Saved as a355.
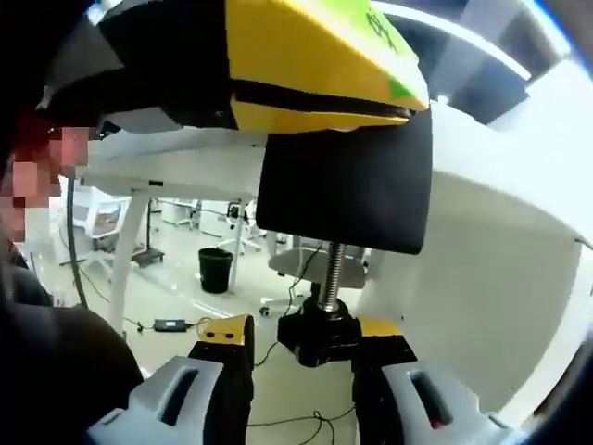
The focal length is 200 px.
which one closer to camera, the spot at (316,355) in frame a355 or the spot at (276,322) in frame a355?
Between the spot at (316,355) in frame a355 and the spot at (276,322) in frame a355, the one more in the foreground is the spot at (316,355) in frame a355.

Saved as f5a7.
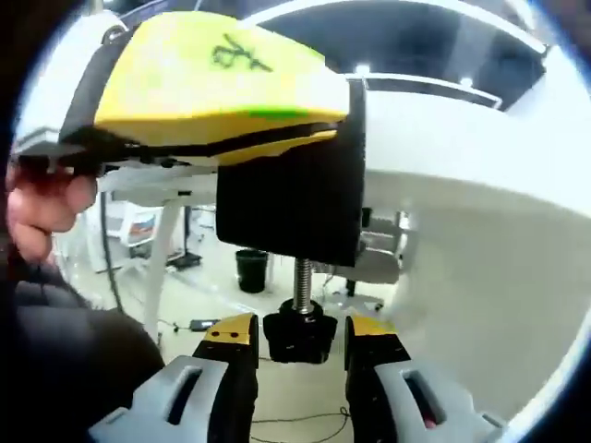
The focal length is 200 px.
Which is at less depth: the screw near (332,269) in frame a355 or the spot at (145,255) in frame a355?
Of the screw near (332,269) in frame a355 and the spot at (145,255) in frame a355, the camera is closer to the screw near (332,269) in frame a355.

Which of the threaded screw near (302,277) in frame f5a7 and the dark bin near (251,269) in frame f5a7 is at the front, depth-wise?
Of the threaded screw near (302,277) in frame f5a7 and the dark bin near (251,269) in frame f5a7, the camera is closer to the threaded screw.

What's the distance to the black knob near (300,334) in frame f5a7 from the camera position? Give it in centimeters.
The distance between the lens and the black knob near (300,334) in frame f5a7 is 7.5 cm.

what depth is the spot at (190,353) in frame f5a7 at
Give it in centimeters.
The spot at (190,353) in frame f5a7 lies at roughly 60.7 cm from the camera.

